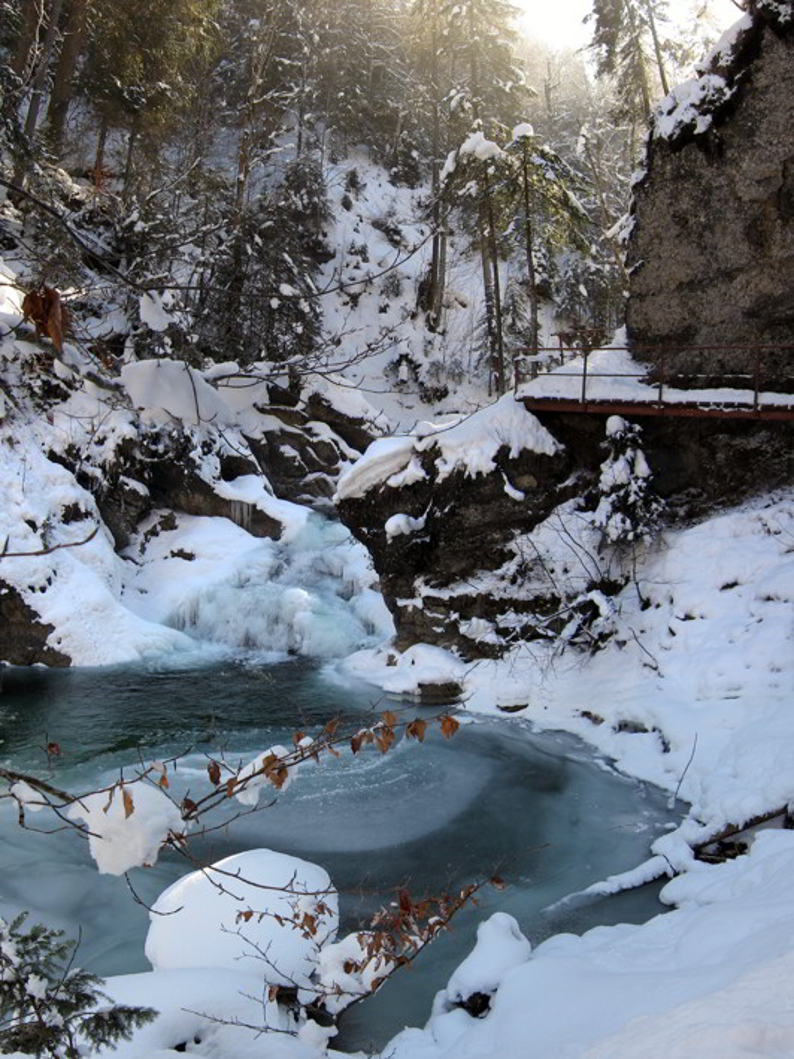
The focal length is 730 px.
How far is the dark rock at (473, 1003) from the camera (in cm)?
509.0
